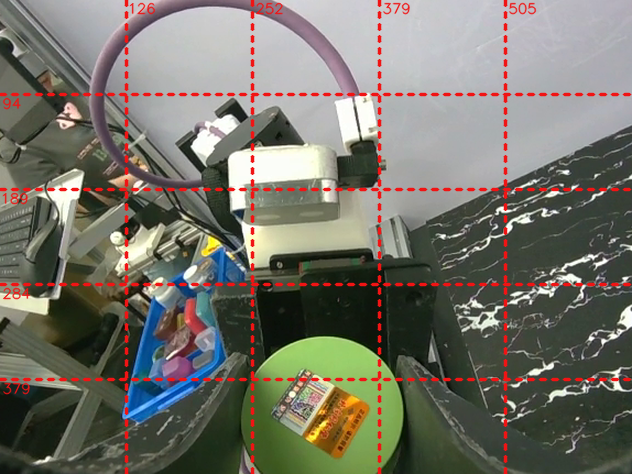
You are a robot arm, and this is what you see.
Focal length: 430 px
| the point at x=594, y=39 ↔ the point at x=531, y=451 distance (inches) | 29 |
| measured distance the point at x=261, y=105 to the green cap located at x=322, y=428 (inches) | 25 |
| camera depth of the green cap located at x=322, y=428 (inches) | 5 |
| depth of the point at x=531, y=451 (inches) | 3 |
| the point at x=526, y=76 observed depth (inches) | 26 |
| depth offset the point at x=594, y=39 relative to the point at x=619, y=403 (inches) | 9 |
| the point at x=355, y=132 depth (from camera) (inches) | 7 |
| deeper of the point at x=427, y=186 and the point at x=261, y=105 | point at x=427, y=186 |
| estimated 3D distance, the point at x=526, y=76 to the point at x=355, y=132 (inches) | 25 |
